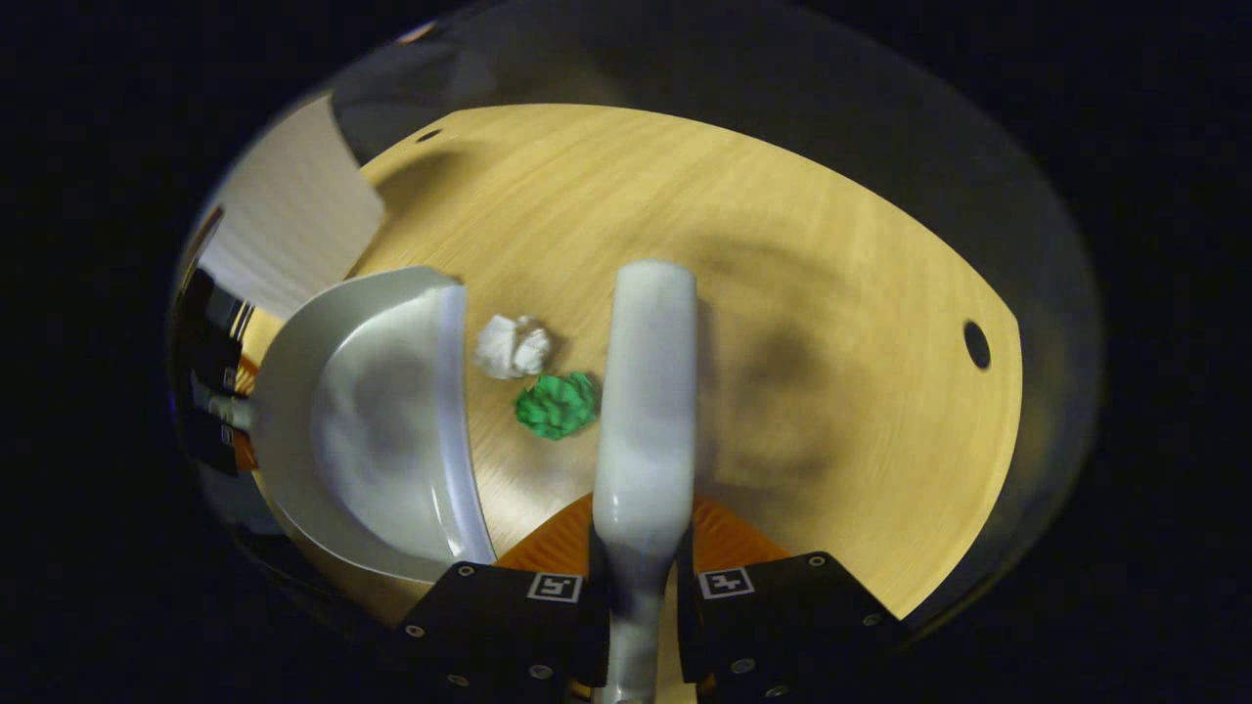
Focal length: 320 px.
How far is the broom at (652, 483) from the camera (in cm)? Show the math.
True size ≈ 3.3 cm
Edge pixels: (595, 479), (694, 487)
Size in the image = √((694 - 595)² + (487 - 479)²) = 99 px
Distance = focal length × true size / size in the image = 320 × 3.3 / 99 = 10.7 cm
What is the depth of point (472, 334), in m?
0.176
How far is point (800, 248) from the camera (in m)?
0.166
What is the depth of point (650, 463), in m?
0.099
